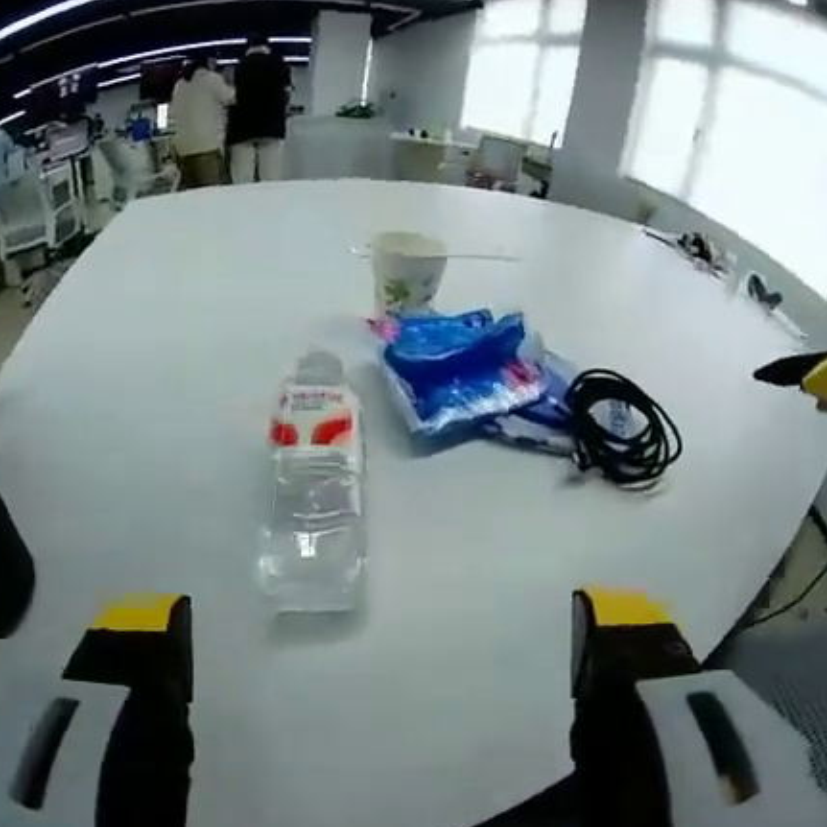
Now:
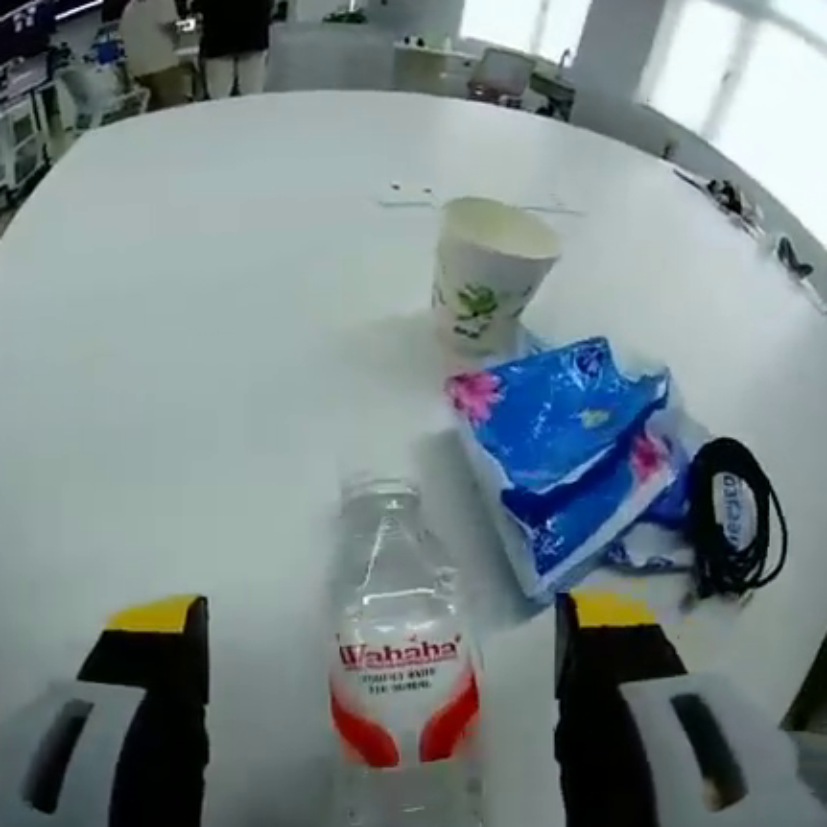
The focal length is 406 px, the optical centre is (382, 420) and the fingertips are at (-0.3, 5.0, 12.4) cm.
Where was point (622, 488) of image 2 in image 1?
[495, 387]
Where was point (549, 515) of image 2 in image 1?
[429, 387]
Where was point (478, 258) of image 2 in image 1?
[392, 260]
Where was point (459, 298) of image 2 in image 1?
[385, 290]
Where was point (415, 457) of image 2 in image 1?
[349, 374]
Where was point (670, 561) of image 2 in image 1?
[546, 440]
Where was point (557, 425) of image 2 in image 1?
[437, 340]
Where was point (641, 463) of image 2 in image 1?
[514, 377]
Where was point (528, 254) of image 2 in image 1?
[428, 258]
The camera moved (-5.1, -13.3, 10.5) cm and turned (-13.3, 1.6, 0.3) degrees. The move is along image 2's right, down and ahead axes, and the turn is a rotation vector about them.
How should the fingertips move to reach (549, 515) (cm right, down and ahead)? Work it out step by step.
In image 1: (429, 387)
Lens distortion: small
Without the rotation = (429, 387) rotated by (13.3, -1.6, -0.3) degrees = (419, 289)
Shift in y = 289 − 515 = -226 px
Pixels from centre = 289 − 420 = -131 px
Depth = (focal length × move down − pixels from centre × move ahead) ÷ shift = (406 × (-13.3) − (-131) × 10.5) ÷ (-226) = (-5399.8 − (-1375.5)) ÷ (-226) = -4024.3 ÷ (-226) = 17.8 cm
Right of the camera ≈ 8.0 cm
Down from the camera ≈ 4.5 cm
Offset = (right, down, depth) − fingertips = (8.0, 4.5, 17.8) − (-0.3, 5.0, 12.4) = (8.3, -0.5, 5.4) cm
Between the fingers? no
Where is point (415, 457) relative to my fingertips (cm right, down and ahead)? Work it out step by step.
In image 1: (349, 374)
Lens distortion: small
Without the rotation = (349, 374) rotated by (13.3, -1.6, -0.3) degrees = (335, 274)
Shift in y = 274 − 457 = -183 px
Pixels from centre = 274 − 420 = -146 px
Depth = (focal length × move down − pixels from centre × move ahead) ÷ shift = (406 × (-13.3) − (-146) × 10.5) ÷ (-183) = (-5399.8 − (-1533)) ÷ (-183) = -3866.8 ÷ (-183) = 21.1 cm
Right of the camera = (x − centre x) × depth ÷ focal length = (415 − 382) × 21.1 ÷ 406 = 1.7 cm
Down from the camera = (y − centre y) × depth ÷ focal length = (457 − 420) × 21.1 ÷ 406 = 1.9 cm
Offset = (right, down, depth) − fingertips = (1.7, 1.9, 21.1) − (-0.3, 5.0, 12.4) = (2.0, -3.1, 8.7) cm
Between the fingers? no
